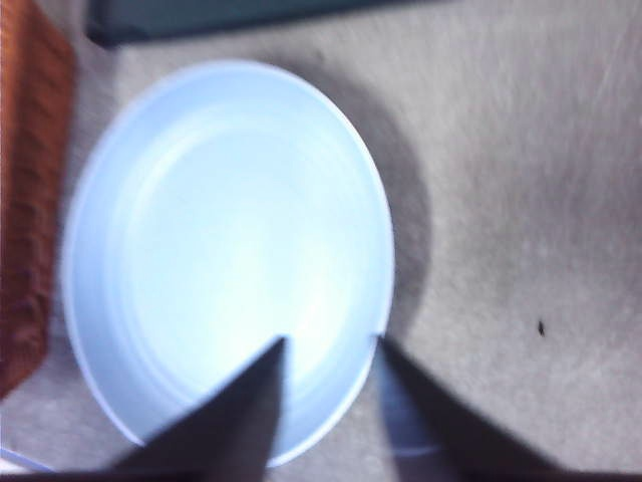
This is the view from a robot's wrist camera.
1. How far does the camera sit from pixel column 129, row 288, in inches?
10.7 in
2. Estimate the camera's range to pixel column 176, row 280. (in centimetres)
26.3 cm
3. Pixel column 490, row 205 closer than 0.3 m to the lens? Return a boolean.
true
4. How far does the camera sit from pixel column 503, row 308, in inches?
7.3 in
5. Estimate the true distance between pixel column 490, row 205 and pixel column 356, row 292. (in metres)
0.071 m
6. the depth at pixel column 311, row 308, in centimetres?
22.4 cm
